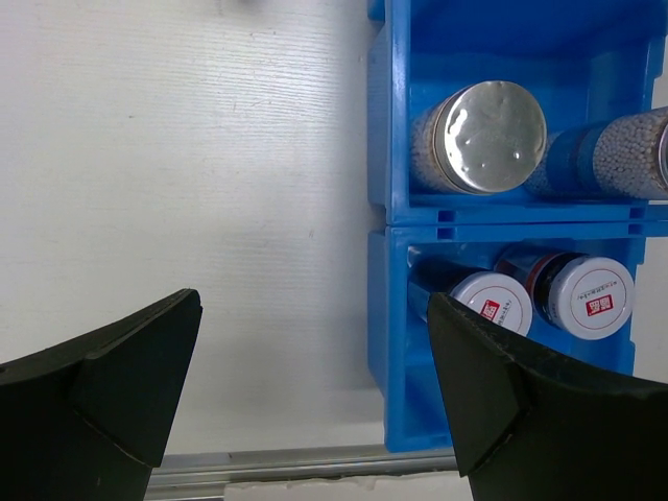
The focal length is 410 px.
**With 20 millimetres more along my pointing direction, would I still be short of the metal rail at (303, 463)? True or false?**
False.

**From the wrist camera, does the metal rail at (303, 463) show up left or right of the gripper?**
Left.

